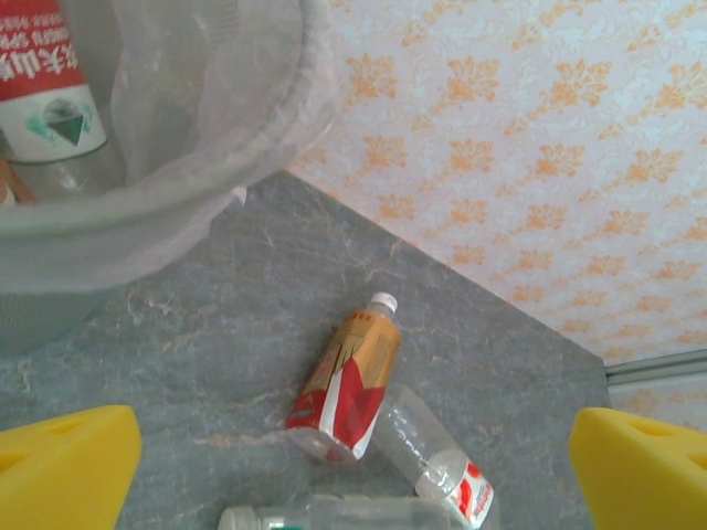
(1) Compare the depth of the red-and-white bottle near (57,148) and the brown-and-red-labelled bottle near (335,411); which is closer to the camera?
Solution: The red-and-white bottle.
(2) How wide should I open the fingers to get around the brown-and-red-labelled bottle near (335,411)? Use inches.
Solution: 2.6 inches.
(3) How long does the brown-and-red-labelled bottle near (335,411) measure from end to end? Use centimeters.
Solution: 18.5 centimeters.
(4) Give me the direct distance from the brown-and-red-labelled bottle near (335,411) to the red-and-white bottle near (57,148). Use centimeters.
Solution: 28.1 centimeters.
